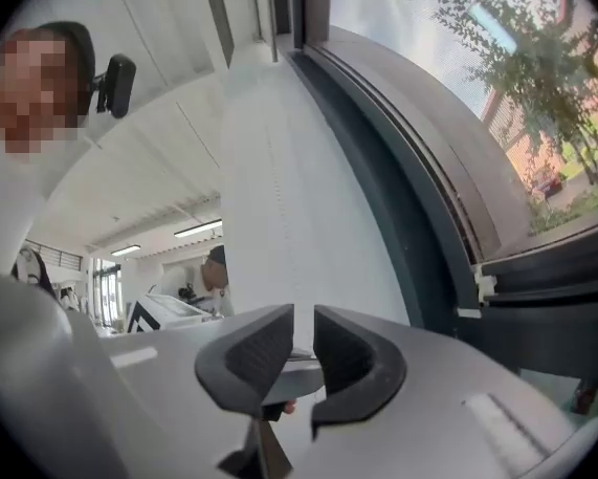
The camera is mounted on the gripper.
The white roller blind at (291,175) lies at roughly 0.25 metres from the camera.
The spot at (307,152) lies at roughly 0.26 metres from the camera.
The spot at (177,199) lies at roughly 2.42 metres from the camera.
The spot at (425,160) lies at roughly 0.15 metres from the camera.
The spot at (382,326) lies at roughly 0.07 metres from the camera.
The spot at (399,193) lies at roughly 0.20 metres from the camera.
